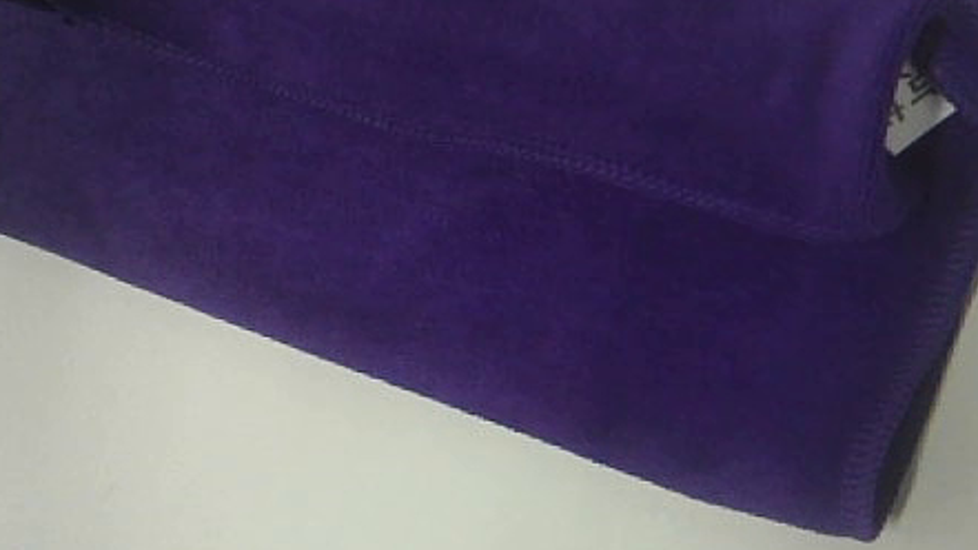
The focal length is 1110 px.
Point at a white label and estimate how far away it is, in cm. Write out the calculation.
Position in the image: (917, 103)
Endpoints: (885, 133), (932, 86)
Apparent size = √((932 - 885)² + (133 - 86)²) = 66 px
Actual size ≈ 1.4 cm
Distance = focal length × actual size / apparent size = 1110 × 1.4 / 66 = 23.5 cm
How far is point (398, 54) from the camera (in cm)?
30.4
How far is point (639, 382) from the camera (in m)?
0.283
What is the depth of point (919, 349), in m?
0.254
